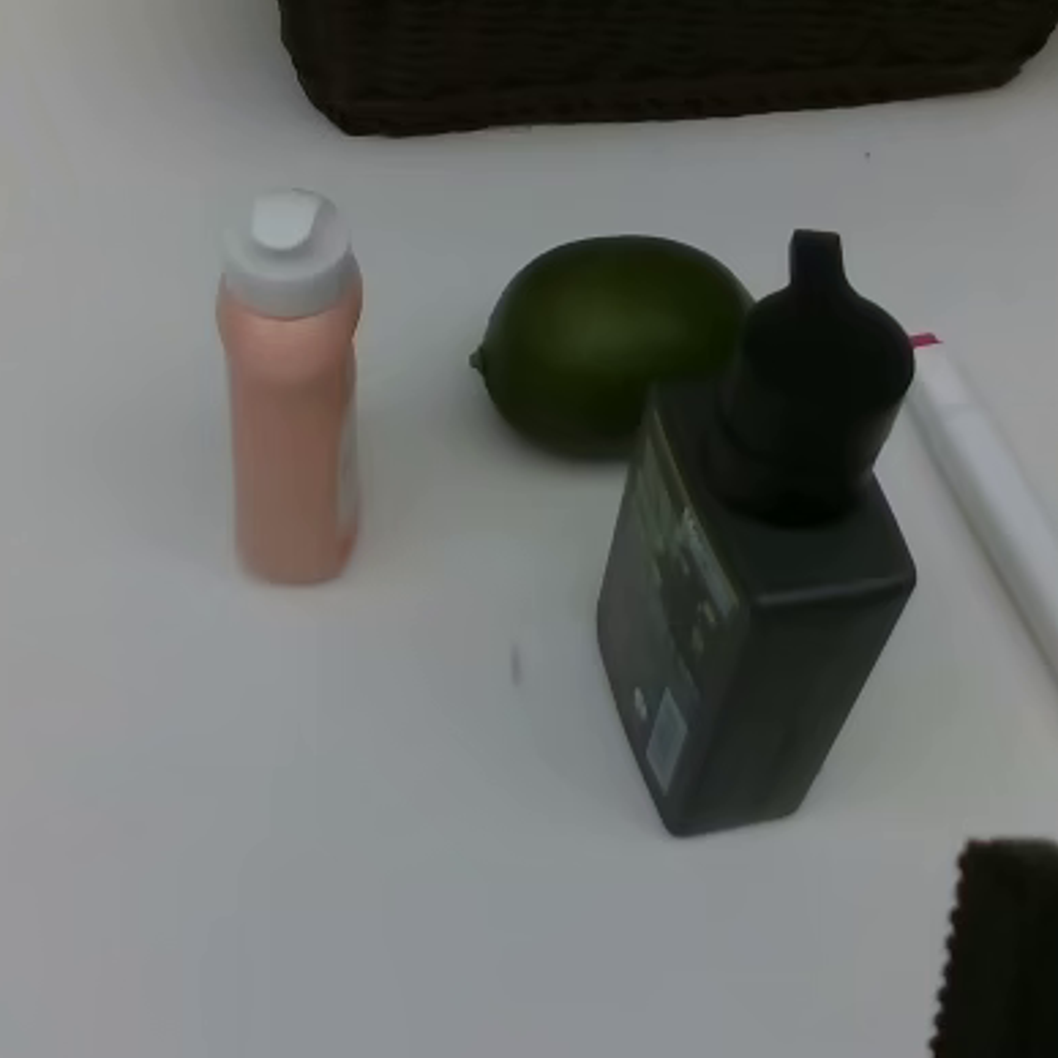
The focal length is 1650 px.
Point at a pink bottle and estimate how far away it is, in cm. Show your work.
Pixel: (293, 424)
Edges: (230, 388), (353, 388)
Size in pixels = 353 - 230 = 123 px
Real size ≈ 2.8 cm
Distance from the camera = focal length × real size / size in pixels = 1650 × 2.8 / 123 = 37.6 cm
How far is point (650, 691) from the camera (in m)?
0.384
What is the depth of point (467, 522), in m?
0.452
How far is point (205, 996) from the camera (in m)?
0.370
